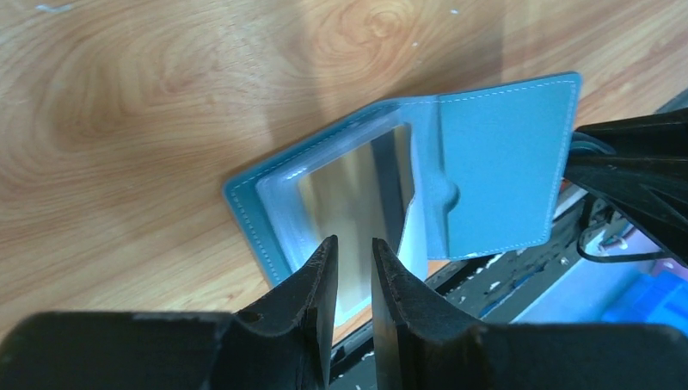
- From this vantage point, how far off is the shiny silver credit card at <347, 198>?
- The camera is separated from the shiny silver credit card at <347, 198> by 15.4cm.
- does the point at <629, 242> exceed 20cm in distance from the camera
- yes
- In this picture, how far from the camera is the point at <340, 75>?
- Relative to the camera, the point at <340, 75> sits at a depth of 14.8cm.
- Tell me the distance from the camera to the point at <122, 40>.
- The camera sees the point at <122, 40> at a depth of 10.6cm.
